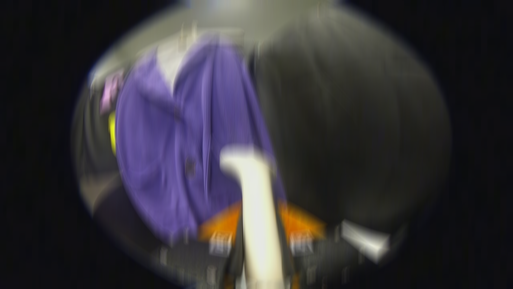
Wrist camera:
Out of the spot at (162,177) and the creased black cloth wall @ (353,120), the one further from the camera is the creased black cloth wall @ (353,120).
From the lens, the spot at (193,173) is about 22.4 cm away.
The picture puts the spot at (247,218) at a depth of 10.4 cm.
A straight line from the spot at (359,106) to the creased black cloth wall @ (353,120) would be 7.3 cm long.
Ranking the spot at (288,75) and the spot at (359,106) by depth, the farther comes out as the spot at (288,75).
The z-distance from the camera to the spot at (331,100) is 46.1 cm.
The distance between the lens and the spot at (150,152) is 20.7 cm.
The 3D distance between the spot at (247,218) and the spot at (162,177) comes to 22.6 cm.
